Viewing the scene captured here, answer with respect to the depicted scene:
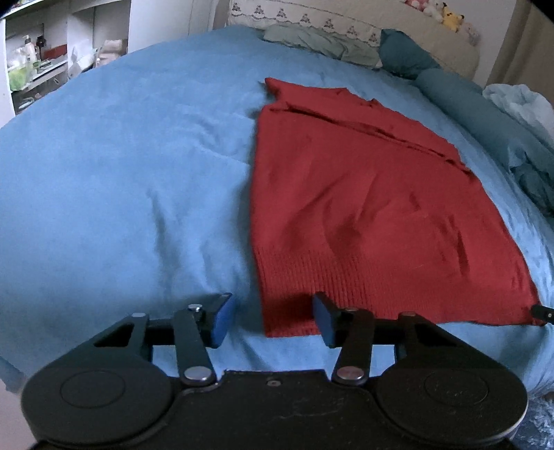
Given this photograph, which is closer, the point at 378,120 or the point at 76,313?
the point at 76,313

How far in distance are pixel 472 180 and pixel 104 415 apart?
586 millimetres

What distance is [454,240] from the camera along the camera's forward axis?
0.238 m

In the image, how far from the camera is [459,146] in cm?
53.8

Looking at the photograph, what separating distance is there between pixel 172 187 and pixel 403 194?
0.802ft

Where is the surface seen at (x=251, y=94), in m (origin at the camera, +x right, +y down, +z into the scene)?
(-0.038, -0.255, 0.390)

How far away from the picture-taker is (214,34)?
85.8 cm

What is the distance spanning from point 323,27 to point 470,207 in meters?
1.605

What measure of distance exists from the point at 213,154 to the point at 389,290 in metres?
0.203

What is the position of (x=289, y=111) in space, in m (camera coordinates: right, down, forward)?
(0.025, -0.204, 0.365)

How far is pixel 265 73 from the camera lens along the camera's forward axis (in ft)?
1.699

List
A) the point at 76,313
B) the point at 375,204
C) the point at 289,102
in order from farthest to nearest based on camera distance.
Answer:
1. the point at 289,102
2. the point at 375,204
3. the point at 76,313

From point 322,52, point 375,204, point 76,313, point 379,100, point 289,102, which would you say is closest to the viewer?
point 76,313

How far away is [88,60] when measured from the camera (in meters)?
0.669

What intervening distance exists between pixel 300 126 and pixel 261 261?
23.2 centimetres

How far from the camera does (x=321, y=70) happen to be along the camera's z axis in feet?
2.268

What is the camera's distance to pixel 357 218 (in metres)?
0.217

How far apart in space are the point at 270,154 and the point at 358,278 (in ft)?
0.503

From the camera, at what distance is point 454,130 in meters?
0.642

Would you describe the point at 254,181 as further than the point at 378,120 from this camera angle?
No

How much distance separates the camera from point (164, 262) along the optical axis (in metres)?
0.163

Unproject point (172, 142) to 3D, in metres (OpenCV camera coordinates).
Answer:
(-0.107, -0.108, 0.247)

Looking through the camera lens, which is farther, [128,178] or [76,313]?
[128,178]
